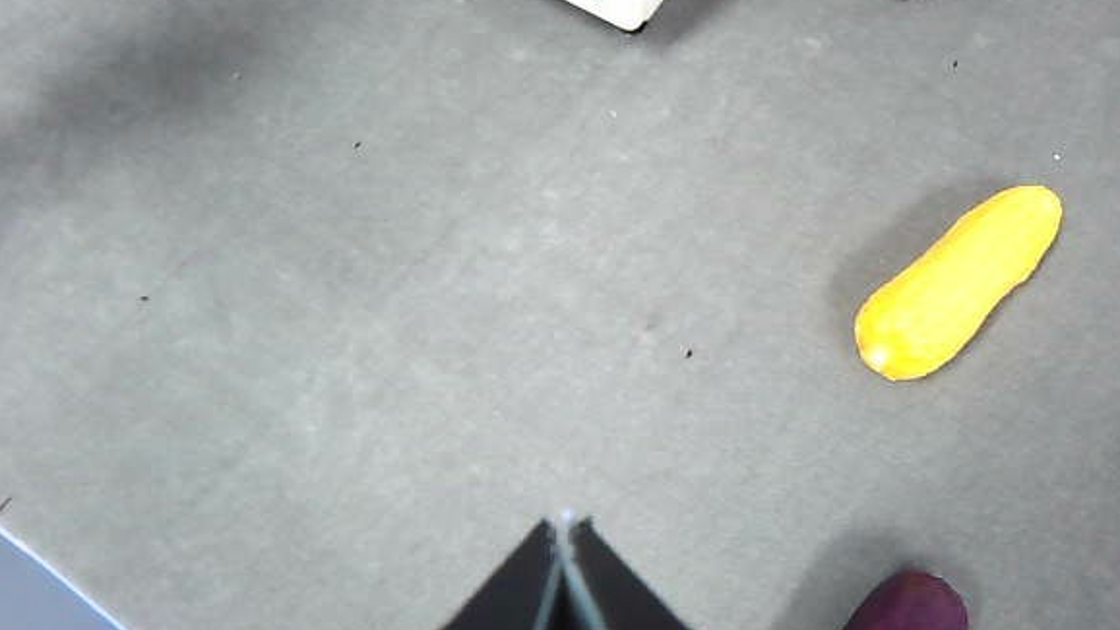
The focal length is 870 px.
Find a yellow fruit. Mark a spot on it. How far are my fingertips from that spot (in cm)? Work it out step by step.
Where the fingertips would meet: at (568, 539), depth ~ 13.4 cm
Yellow fruit: at (923, 316), depth ~ 39.5 cm
Forward = object depth - fingertip depth = 39.5 - 13.4 = 26.1 cm
Right of the fingertips ~ 16.0 cm
Down from the fingertips ~ -5.0 cm
Distance = sqrt(forward**2 + right**2 + down**2) = sqrt(26.1**2 + 16.0**2 + (-5.0)**2) = 31.0 cm
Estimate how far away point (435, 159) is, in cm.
47.6
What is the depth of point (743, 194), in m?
0.47
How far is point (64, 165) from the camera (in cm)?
47.3
